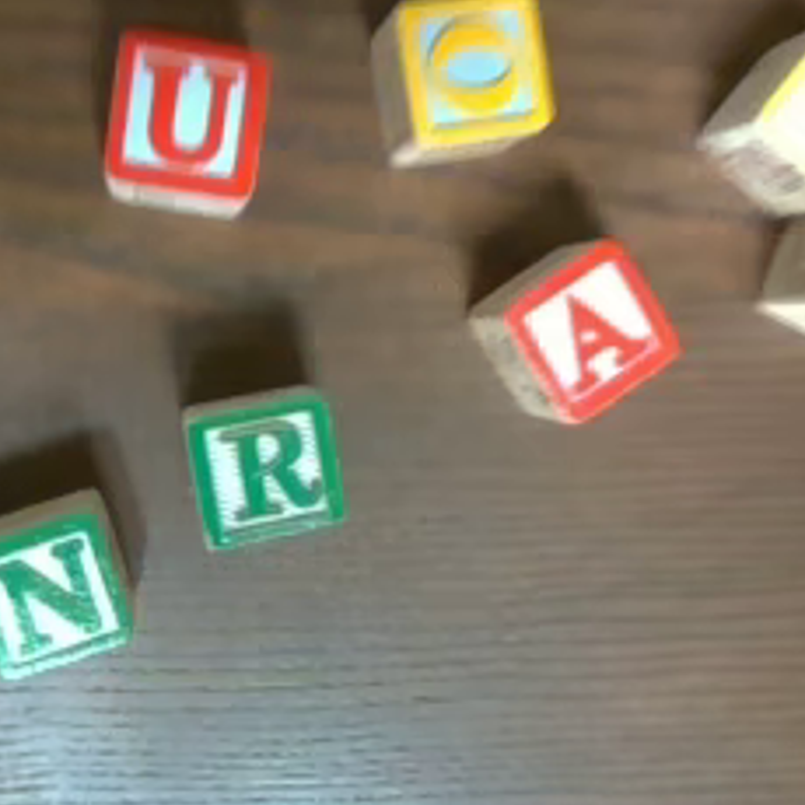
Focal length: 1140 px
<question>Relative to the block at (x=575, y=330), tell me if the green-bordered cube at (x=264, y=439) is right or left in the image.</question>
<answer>left</answer>
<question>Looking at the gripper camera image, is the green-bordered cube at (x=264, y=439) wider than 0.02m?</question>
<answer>Yes.</answer>
